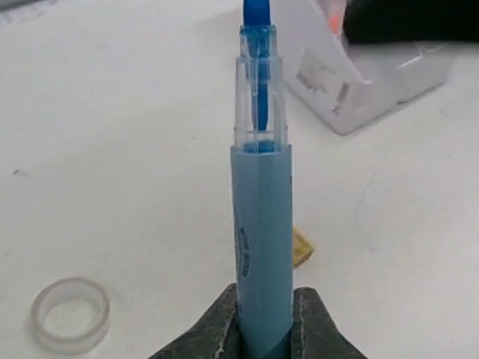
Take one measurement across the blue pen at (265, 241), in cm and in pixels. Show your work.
Real span: about 1.0 cm
Opposite edges: (237, 243), (292, 241)
Span in the image = sqrt((292 - 237)^2 + (243 - 241)^2) = 55 px
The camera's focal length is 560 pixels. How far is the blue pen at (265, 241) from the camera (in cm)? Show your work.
Distance from the camera = focal length * real span / span in the image = 560 * 1.0 / 55 = 10.2 cm
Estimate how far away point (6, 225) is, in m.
0.421
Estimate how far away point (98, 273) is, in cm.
41.6
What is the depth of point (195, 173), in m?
0.490
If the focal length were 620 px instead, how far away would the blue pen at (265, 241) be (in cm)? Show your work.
Distance from the camera = focal length * real span / span in the image = 620 * 1.0 / 55 = 11.3 cm
